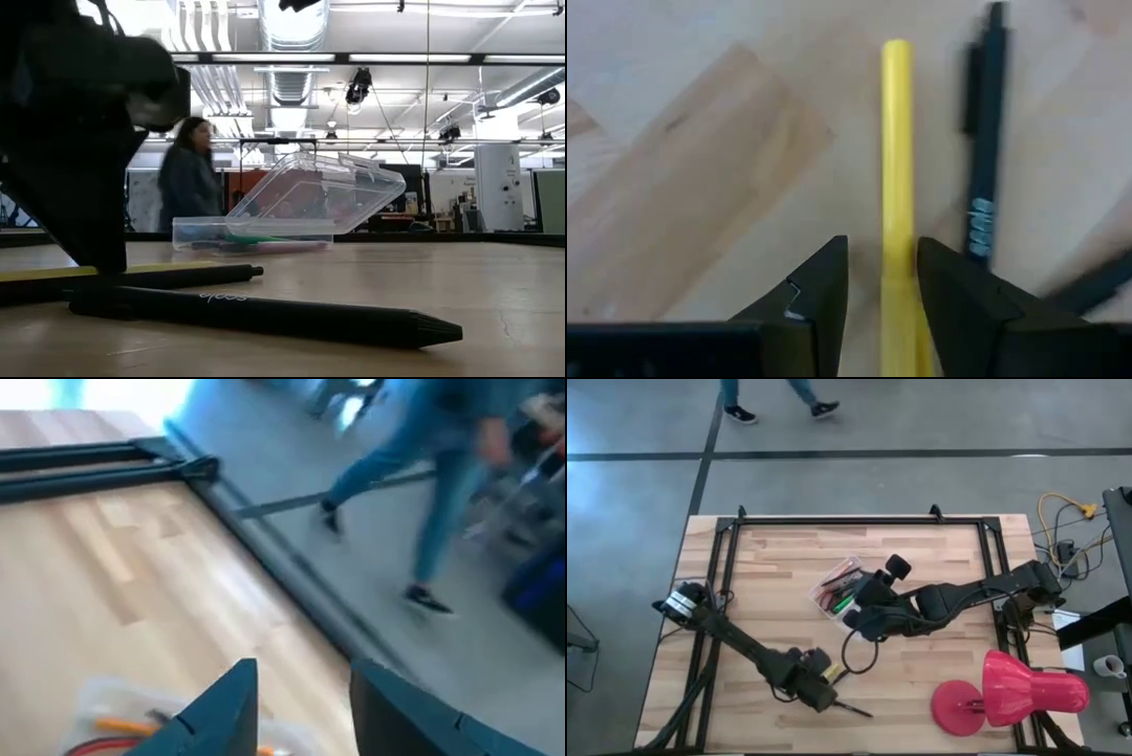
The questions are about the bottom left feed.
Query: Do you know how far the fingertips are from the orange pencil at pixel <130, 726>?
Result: Roughly 322 mm.
